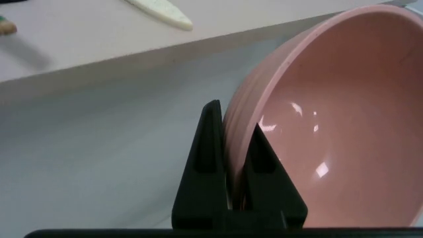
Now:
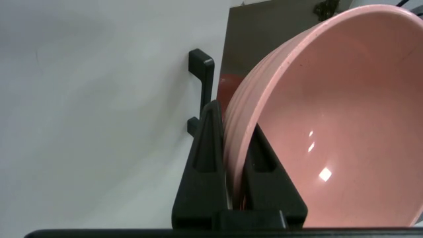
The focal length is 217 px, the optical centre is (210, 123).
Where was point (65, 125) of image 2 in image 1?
[176, 121]
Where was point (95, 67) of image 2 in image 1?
[199, 95]
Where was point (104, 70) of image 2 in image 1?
[201, 96]
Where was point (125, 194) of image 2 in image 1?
[182, 158]
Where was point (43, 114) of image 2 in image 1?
[172, 116]
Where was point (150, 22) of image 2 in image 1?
[228, 73]
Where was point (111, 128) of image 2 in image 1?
[192, 122]
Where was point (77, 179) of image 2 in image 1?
[168, 147]
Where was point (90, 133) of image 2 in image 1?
[183, 125]
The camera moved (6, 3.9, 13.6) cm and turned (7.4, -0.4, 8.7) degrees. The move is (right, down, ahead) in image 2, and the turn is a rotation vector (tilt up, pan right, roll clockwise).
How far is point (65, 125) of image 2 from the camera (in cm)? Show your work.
Same point in image 1: (176, 121)
Lens distortion: small
Corrected for the turn = (176, 121) rotated by (-7.4, 0.4, -8.7) degrees = (179, 154)
Disparity in x = 179 - 65 = 114 px
Pixels from centre = 179 - 210 = -31 px
Depth = (focal length × move right - pixels from centre × move ahead) / disparity = (217 × 6 - (-31) × 13.6) / 114 = (1302 - (-421.6)) / 114 = 1723.6 / 114 = 15.1 cm
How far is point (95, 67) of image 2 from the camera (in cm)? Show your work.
Same point in image 1: (199, 95)
Lens distortion: small
Corrected for the turn = (199, 95) rotated by (-7.4, 0.4, -8.7) degrees = (199, 125)
Disparity in x = 199 - 95 = 104 px
Pixels from centre = 199 - 210 = -11 px
Depth = (focal length × move right - pixels from centre × move ahead) / disparity = (217 × 6 - (-11) × 13.6) / 104 = (1302 - (-149.6)) / 104 = 1451.6 / 104 = 14.0 cm
